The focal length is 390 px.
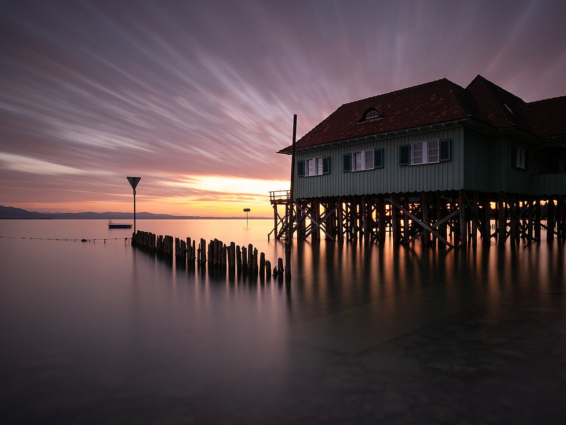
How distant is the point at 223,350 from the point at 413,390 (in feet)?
9.80

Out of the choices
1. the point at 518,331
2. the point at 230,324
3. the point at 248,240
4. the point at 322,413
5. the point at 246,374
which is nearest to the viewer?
the point at 322,413

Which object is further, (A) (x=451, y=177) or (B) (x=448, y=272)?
(A) (x=451, y=177)

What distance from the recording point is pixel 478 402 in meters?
4.01

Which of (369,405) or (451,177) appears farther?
(451,177)

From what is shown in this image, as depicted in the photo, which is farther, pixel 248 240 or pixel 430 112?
pixel 248 240

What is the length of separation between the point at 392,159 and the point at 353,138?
2801 millimetres

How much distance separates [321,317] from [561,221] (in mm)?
28706

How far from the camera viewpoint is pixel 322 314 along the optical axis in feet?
26.1

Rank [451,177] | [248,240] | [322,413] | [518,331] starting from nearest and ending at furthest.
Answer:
1. [322,413]
2. [518,331]
3. [451,177]
4. [248,240]

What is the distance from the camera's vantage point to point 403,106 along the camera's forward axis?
2322cm

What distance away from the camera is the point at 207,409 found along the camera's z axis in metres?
4.14

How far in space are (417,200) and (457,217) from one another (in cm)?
318

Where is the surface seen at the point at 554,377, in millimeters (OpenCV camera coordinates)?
(3256, 1976, 4578)

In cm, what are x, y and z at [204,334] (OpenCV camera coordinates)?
(-140, 218, 708)

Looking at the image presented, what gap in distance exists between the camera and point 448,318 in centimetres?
732

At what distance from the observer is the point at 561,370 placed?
4788 mm

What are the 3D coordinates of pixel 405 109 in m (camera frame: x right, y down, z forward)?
(7.23, -6.07, 22.75)

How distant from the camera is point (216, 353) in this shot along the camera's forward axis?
19.6 feet

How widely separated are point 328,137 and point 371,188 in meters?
4.85

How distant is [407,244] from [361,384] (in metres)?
20.6

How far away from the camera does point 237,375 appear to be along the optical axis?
16.5 ft

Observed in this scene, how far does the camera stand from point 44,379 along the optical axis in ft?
17.0
